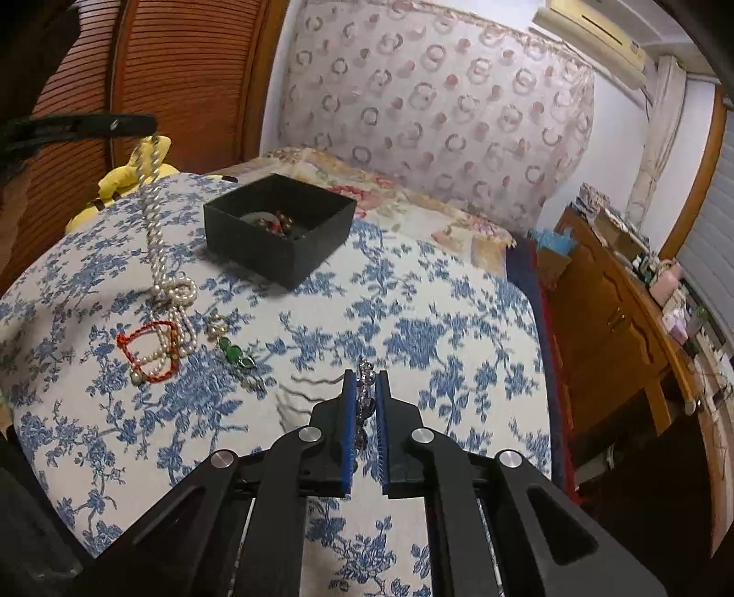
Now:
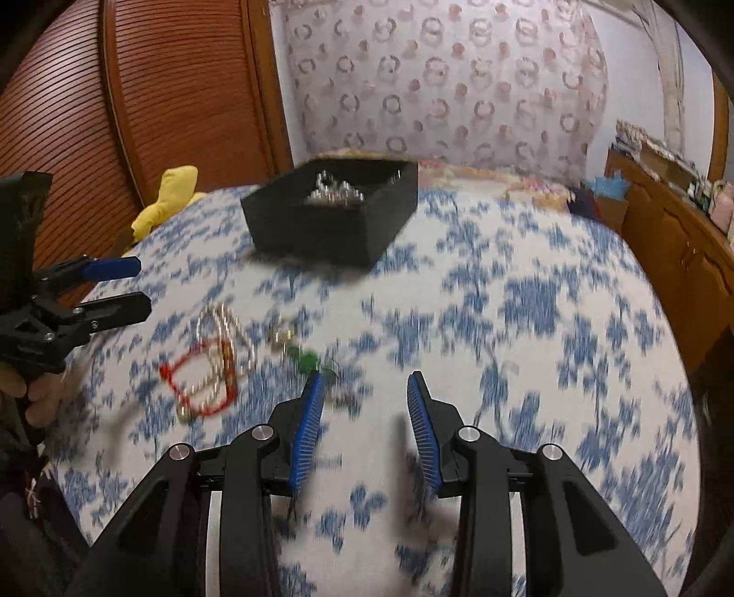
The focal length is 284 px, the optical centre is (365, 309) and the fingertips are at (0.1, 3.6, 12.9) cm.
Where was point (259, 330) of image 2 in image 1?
[200, 321]
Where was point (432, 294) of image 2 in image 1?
[336, 318]
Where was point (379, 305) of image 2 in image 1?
[293, 319]
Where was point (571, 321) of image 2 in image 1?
[445, 360]
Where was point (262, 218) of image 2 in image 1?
[216, 226]
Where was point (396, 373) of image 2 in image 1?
[295, 373]
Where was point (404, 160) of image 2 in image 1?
[354, 187]
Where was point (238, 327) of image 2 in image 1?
[184, 314]
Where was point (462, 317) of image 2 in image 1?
[353, 341]
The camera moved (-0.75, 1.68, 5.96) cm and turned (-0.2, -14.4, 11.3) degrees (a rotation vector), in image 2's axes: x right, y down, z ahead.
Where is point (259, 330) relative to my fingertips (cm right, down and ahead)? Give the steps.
Same point in image 1: (200, 321)
Lens distortion: too large to triangulate
Depth: about 18.9 cm
Right of the camera: about -7.5 cm
Down from the camera: about 1.5 cm
Offset = (right, down, depth) - fingertips = (-7.5, 1.5, 18.9) - (0.1, 3.6, 12.9) = (-7.6, -2.1, 6.0) cm
Between the fingers? no
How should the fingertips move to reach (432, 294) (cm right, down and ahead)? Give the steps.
Same point in image 1: (336, 318)
Lens distortion: too large to triangulate
Depth: about 19.8 cm
Right of the camera = (x - centre x) * depth / focal length = (432 - 365) * 19.8 / 284 = 4.7 cm
Down from the camera = (y - centre y) * depth / focal length = (294 - 309) * 19.8 / 284 = -1.0 cm
Offset = (right, down, depth) - fingertips = (4.7, -1.0, 19.8) - (0.1, 3.6, 12.9) = (4.6, -4.6, 6.9) cm
Between the fingers? no
